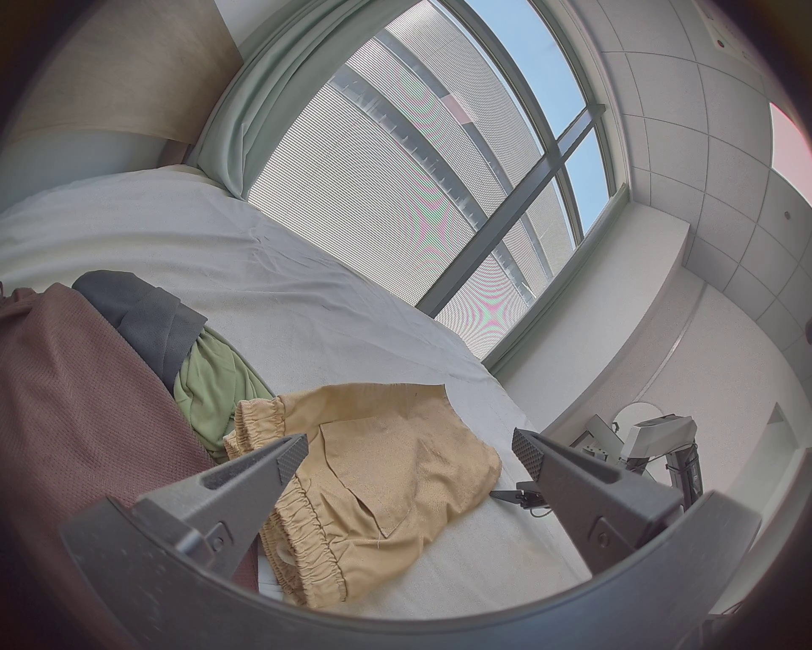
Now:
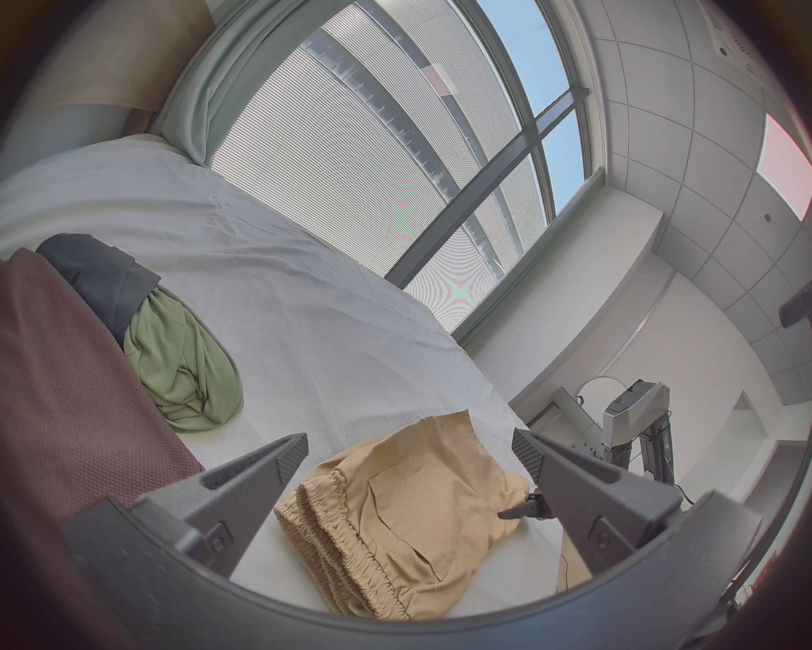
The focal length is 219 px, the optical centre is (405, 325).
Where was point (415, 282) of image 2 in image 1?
[448, 308]
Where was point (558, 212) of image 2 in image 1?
[586, 233]
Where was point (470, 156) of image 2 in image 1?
[493, 181]
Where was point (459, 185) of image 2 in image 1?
[486, 212]
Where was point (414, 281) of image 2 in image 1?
[447, 307]
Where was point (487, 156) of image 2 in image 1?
[511, 181]
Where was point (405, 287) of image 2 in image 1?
[437, 314]
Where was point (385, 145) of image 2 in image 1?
[413, 176]
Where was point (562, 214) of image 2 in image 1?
[590, 235]
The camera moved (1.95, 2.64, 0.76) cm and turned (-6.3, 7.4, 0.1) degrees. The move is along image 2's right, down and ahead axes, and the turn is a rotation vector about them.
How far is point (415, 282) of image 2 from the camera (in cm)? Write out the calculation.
Same point in image 1: (448, 308)
Lens distortion: small
With the camera's turn undone = (448, 308) rotated by (6.3, -7.4, -0.1) degrees = (420, 284)
Shift in x = 420 - 415 = 5 px, too small to triangulate
Depth by eye: about 162.8 cm
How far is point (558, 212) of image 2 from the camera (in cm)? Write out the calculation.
Same point in image 1: (586, 233)
Lens distortion: too large to triangulate
Depth by eye: about 189.1 cm
